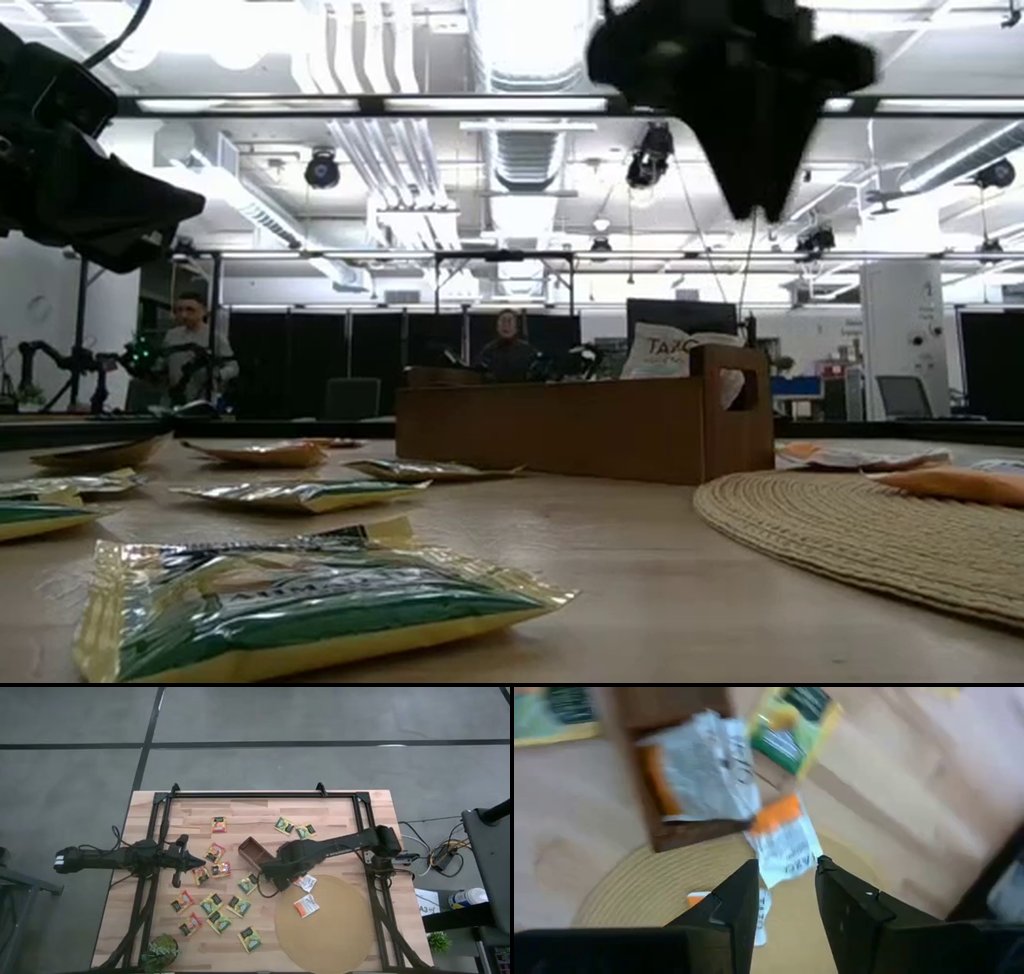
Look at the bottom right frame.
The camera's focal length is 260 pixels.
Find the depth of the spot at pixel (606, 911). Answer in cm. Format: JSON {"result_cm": 23.8}
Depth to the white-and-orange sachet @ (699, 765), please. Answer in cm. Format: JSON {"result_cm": 17.3}
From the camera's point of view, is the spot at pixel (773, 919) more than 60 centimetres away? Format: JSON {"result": false}
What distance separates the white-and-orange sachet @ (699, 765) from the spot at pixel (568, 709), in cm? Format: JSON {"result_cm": 11.3}
